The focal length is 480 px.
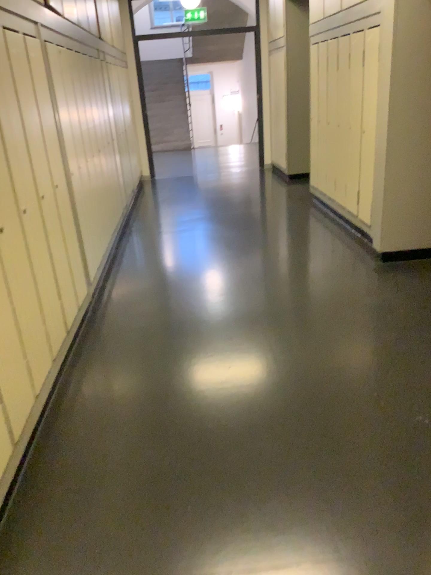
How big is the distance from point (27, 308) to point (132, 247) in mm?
2684

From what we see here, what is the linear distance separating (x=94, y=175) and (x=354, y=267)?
2292mm

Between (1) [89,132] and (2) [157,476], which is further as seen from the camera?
(1) [89,132]

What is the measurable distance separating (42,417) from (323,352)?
1.53 m

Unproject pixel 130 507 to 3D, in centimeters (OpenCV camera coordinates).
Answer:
(-32, 86, 181)

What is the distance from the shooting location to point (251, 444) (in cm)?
208

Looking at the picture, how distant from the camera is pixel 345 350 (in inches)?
107

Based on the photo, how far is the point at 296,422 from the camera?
2.19 m

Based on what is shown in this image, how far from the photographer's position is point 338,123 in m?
4.76

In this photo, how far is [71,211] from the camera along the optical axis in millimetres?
3135

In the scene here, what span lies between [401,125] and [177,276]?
2.08 meters

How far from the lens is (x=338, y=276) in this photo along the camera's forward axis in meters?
3.74

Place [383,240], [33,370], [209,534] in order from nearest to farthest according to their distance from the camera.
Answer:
1. [209,534]
2. [33,370]
3. [383,240]

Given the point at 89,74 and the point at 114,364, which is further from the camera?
the point at 89,74

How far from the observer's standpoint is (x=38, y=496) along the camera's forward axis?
6.23ft

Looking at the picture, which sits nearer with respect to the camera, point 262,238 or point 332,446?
point 332,446

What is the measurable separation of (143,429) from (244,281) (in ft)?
6.00

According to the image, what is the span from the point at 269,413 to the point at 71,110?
2.52 metres

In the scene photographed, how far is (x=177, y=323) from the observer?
321 cm

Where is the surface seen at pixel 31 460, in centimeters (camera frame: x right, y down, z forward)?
(-80, 78, 209)

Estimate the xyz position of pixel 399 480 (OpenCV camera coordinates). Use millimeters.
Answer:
(707, 762, 1828)

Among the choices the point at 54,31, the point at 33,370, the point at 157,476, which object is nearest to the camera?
the point at 157,476

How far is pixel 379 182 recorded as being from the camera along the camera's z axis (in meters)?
3.70
